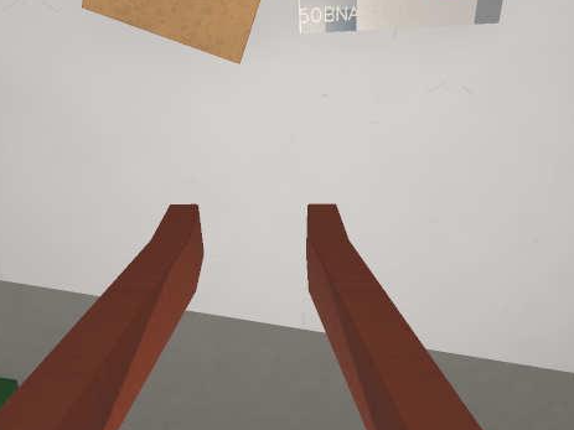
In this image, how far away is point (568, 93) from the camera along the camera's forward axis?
0.347 m

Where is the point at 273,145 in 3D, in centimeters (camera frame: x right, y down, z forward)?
(-1.1, -5.6, 37.8)

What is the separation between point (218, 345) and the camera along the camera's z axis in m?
1.536

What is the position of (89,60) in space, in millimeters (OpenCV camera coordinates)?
(-145, -114, 340)

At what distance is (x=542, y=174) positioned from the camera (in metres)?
0.388

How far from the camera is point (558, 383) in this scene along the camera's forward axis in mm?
1599

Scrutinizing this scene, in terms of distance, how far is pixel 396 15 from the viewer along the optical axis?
29.8 cm

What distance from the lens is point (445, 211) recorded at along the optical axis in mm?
412

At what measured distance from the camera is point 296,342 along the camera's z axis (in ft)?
4.981

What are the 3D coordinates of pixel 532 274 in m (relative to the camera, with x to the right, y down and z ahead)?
(0.228, 0.055, 0.452)

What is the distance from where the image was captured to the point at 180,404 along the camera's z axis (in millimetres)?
1730

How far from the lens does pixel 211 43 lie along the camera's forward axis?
303 millimetres
